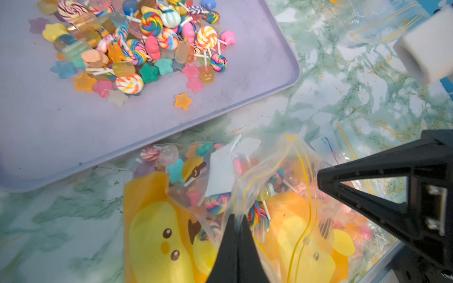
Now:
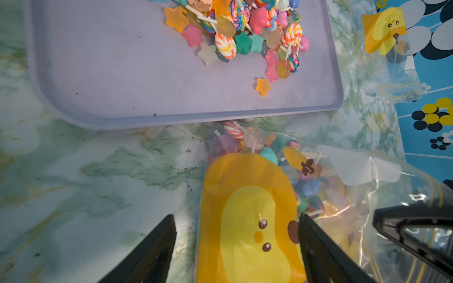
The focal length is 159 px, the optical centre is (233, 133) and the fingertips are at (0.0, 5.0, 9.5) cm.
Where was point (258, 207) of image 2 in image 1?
[161, 219]
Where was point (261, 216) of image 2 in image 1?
[164, 226]
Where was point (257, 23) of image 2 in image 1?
[151, 52]
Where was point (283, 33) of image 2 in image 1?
[195, 42]
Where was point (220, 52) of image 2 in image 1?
[124, 92]
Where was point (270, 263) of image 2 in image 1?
[182, 269]
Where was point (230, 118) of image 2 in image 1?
[150, 142]
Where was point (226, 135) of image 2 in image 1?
[144, 161]
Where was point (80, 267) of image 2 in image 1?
out of view
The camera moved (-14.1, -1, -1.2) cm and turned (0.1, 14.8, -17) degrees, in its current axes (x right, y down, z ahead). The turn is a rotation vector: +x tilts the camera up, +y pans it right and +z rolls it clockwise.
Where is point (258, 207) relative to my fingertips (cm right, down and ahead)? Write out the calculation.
Match in image 1: (161, 219)
Lens distortion: small
Without the rotation = (161, 219) rotated by (-0.1, -14.8, 17) degrees = (75, 200)
Parallax in x = 75 - 258 = -183 px
Pixels from centre = 75 - 233 = -158 px
Depth = (focal length * move right - pixels from centre * move ahead) / parallax = (159 * (-14.1) - (-158) * (-1.2)) / (-183) = (-2241.9 - 189.6) / (-183) = -2431.5 / (-183) = 13.3 cm
Right of the camera: about 2.1 cm
Down from the camera: about 5.8 cm
Offset = (right, down, depth) - fingertips = (2.1, 5.8, 13.3) - (0.0, 5.0, 9.5) = (2.1, 0.8, 3.8) cm
Between the fingers? no
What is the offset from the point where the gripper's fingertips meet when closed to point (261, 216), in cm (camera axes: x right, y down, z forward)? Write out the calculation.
Match in image 1: (164, 226)
Lens distortion: small
Without the rotation = (164, 226) rotated by (-0.1, -14.8, 17) degrees = (76, 209)
Parallax in x = 76 - 261 = -185 px
Pixels from centre = 76 - 233 = -157 px
Depth = (focal length * move right - pixels from centre * move ahead) / parallax = (159 * (-14.1) - (-157) * (-1.2)) / (-185) = (-2241.9 - 188.4) / (-185) = -2430.3 / (-185) = 13.1 cm
Right of the camera: about 2.3 cm
Down from the camera: about 6.4 cm
Offset = (right, down, depth) - fingertips = (2.3, 6.4, 13.1) - (0.0, 5.0, 9.5) = (2.3, 1.4, 3.6) cm
Between the fingers? no
